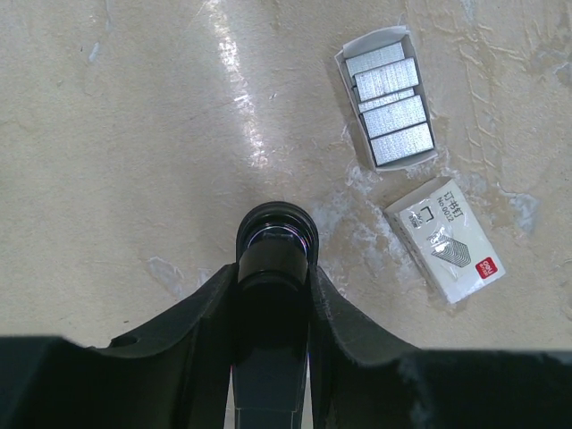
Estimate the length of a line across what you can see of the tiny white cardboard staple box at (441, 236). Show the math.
Actual span ≈ 5.6 cm
Edge pixels: (416, 191), (473, 292)
Span in pixels = √((473 - 416)² + (292 - 191)²) = 116 px
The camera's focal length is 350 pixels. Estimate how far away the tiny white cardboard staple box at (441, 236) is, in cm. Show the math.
Depth = focal length × actual span / span in pixels = 350 × 5.6 / 116 = 16.9 cm
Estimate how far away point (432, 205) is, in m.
0.158
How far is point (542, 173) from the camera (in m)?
0.171
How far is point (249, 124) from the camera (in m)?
0.171
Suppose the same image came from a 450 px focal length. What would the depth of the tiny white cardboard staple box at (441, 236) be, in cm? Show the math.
Depth = focal length × actual span / span in pixels = 450 × 5.6 / 116 = 21.7 cm
